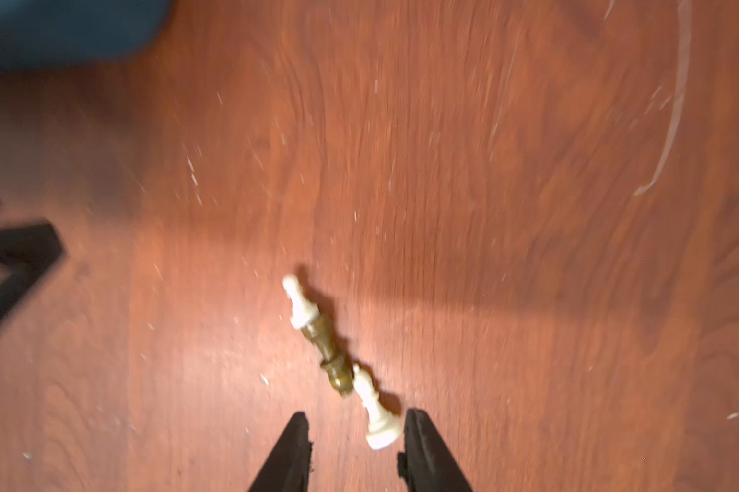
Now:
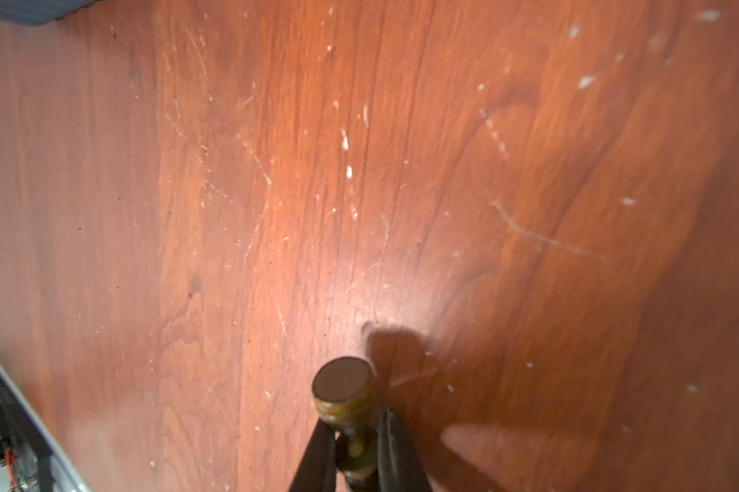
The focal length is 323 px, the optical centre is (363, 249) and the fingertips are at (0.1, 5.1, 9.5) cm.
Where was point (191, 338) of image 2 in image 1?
[78, 314]
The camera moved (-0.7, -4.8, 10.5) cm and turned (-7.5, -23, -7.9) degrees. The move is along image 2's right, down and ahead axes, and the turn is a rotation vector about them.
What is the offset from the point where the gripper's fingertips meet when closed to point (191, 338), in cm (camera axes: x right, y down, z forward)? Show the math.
Same point in image 1: (78, 314)
Lens distortion: small
Corrected for the turn = (78, 314) rotated by (7.5, 23, 7.9) degrees = (255, 238)
Shift in y = 238 - 338 = -100 px
Pixels from centre = 238 - 249 = -11 px
Depth = (focal length * move down - pixels from centre * move ahead) / shift = (323 * (-4.8) - (-11) * 10.5) / (-100) = (-1550.4 - (-115.5)) / (-100) = -1434.9 / (-100) = 14.3 cm
Right of the camera ≈ -7.6 cm
Down from the camera ≈ 3.7 cm
Offset = (right, down, depth) - fingertips = (-7.6, 3.7, 14.3) - (0.1, 5.1, 9.5) = (-7.7, -1.4, 4.8) cm
Between the fingers? no
